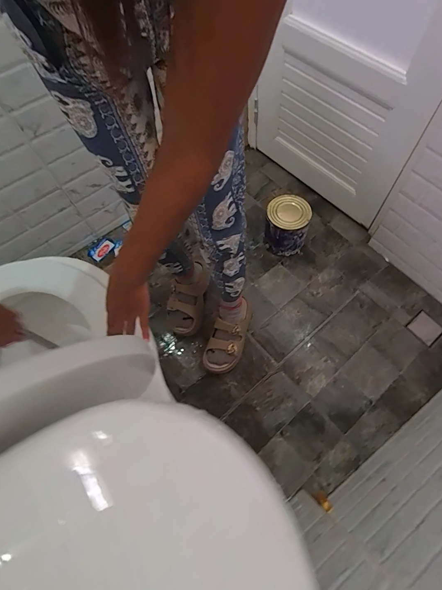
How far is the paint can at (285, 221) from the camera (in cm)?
107.2
